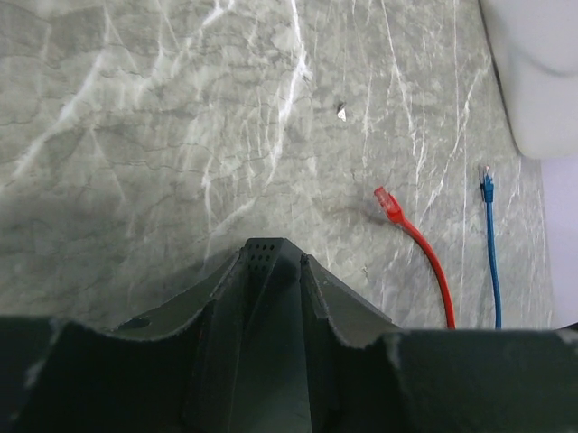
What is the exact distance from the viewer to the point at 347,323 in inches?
3.05

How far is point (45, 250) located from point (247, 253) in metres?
0.070

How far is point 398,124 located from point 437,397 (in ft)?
0.890

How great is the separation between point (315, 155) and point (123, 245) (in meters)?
0.117

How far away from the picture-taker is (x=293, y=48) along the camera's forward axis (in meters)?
0.196

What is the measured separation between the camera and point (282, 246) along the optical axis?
15.9 cm

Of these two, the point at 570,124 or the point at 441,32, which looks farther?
the point at 570,124

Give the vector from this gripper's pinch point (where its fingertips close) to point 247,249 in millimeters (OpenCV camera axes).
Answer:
(-12, -4, 7)

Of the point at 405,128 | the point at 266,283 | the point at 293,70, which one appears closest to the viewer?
the point at 266,283

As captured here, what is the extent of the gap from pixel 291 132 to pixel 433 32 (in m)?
0.236

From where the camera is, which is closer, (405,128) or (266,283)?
(266,283)

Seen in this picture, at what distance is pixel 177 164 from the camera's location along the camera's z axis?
0.144 meters

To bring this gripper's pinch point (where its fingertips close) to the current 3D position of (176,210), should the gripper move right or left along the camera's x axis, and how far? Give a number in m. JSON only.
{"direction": "left", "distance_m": 0.039}

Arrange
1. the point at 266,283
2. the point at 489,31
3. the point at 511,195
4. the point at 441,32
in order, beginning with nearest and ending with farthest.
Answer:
the point at 266,283, the point at 441,32, the point at 489,31, the point at 511,195

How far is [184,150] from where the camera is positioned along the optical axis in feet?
0.481

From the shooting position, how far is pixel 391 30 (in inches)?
10.80

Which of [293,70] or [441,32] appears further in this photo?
[441,32]

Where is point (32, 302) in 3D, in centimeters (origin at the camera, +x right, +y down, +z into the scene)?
(-7.9, 2.6, 10.8)

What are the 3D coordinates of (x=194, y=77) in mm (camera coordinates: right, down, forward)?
(-40, -61, 152)

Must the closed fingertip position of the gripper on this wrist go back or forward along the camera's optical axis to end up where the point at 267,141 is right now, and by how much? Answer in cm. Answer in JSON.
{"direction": "forward", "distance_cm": 3.0}

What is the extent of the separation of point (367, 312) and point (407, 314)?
0.666 feet

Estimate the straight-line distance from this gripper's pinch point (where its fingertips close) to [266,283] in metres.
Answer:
0.010

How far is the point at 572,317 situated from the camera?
674mm

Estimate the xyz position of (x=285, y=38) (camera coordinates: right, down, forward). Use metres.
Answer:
(-0.001, -0.099, 0.192)

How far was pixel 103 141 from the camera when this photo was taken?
4.91 inches

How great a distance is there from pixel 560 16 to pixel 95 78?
484 mm

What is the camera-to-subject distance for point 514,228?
0.493m
